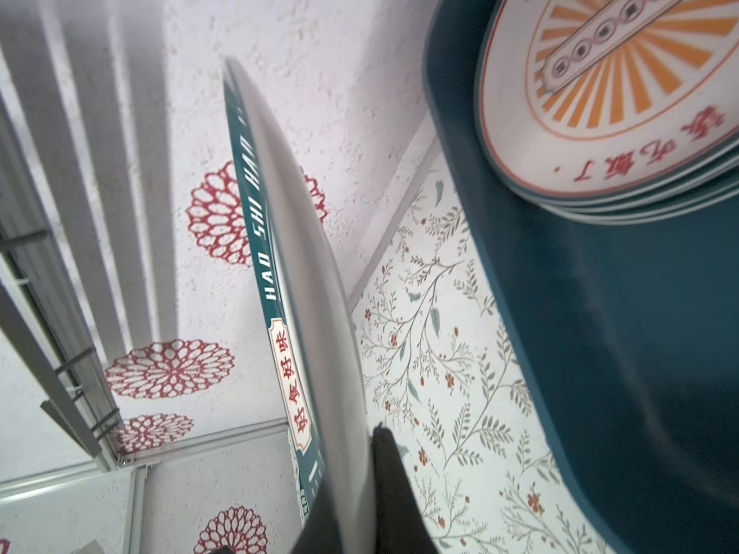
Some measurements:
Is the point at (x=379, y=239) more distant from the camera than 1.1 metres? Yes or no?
No.
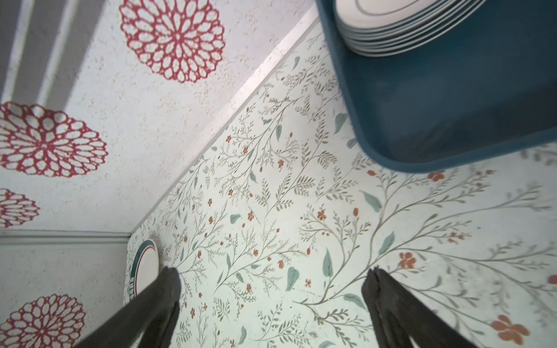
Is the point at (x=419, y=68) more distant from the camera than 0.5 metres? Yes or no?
No.
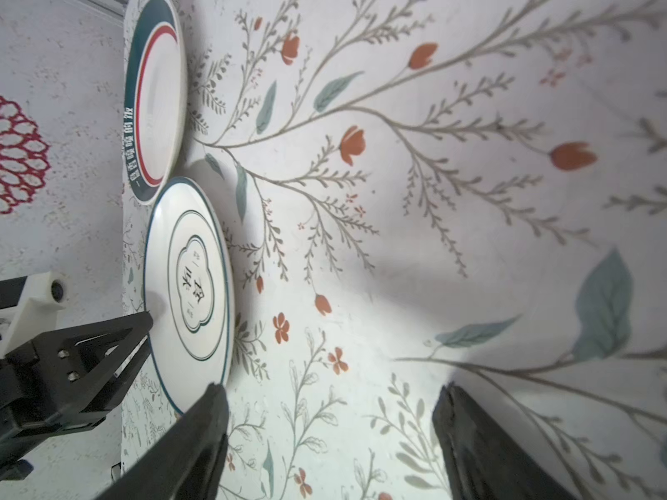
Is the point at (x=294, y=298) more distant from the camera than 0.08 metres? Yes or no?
Yes.
